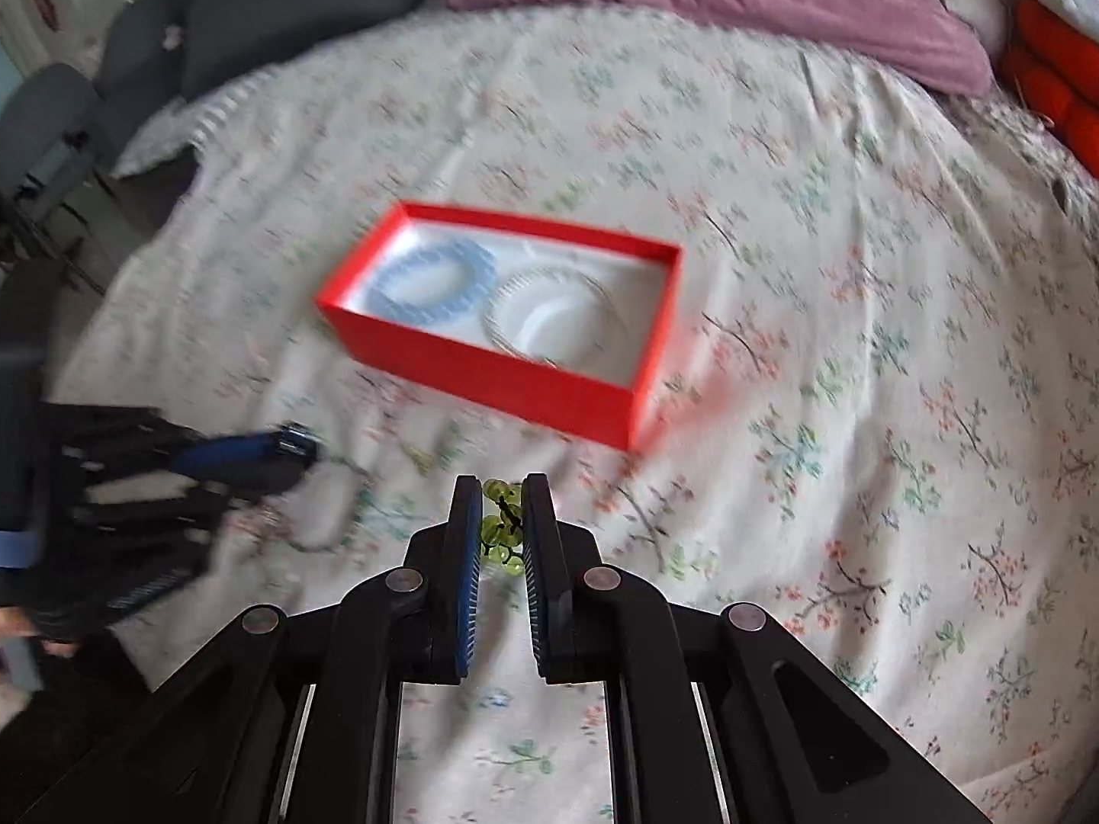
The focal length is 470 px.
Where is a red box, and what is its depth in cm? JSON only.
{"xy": [558, 399], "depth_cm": 21.2}
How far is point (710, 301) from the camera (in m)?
0.261
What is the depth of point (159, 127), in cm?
77.5
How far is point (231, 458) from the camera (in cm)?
18.9
